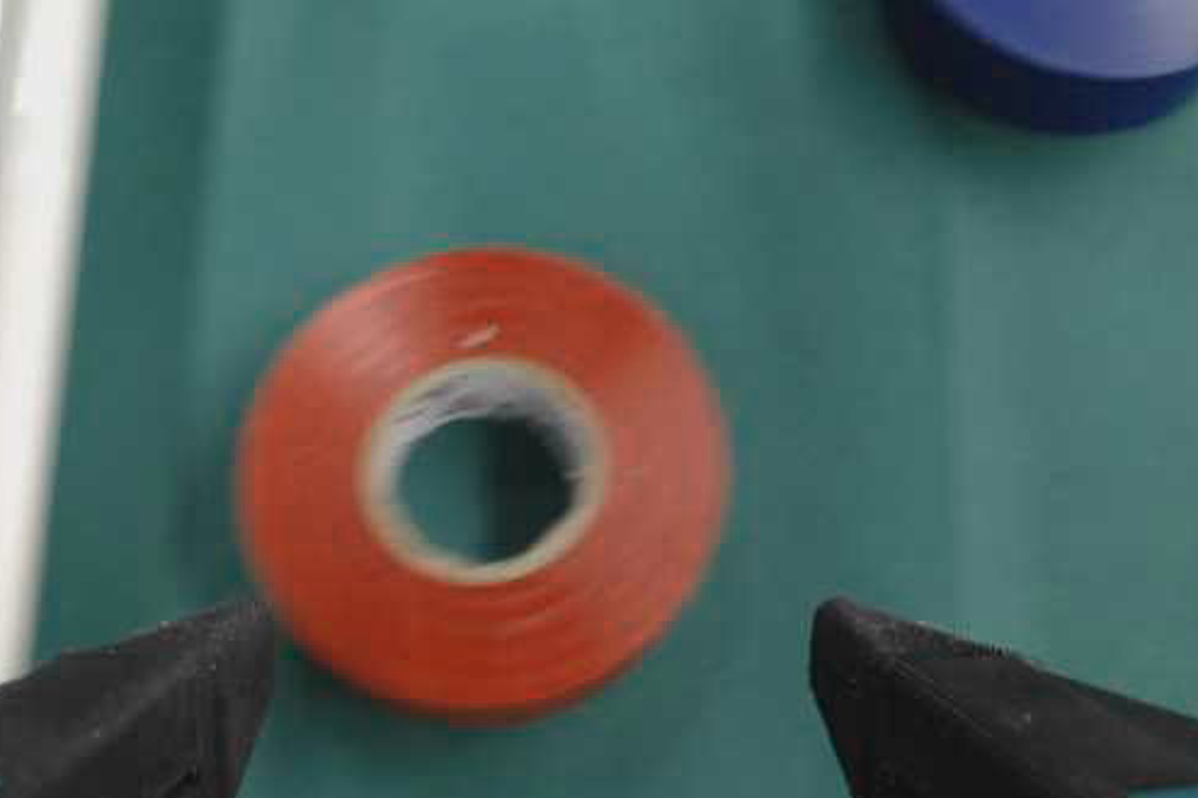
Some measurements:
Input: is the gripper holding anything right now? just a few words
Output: no, nothing gripped yet
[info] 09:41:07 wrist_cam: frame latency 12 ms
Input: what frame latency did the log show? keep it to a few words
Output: 12 ms
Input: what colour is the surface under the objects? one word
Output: green
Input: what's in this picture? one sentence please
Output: a roll of red-orange tape lies on a green surface near two black gripper fingers, with part of a blue round object in the top right corner and a white strip along the left edge.
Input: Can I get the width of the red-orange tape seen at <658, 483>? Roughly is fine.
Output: 8 centimeters
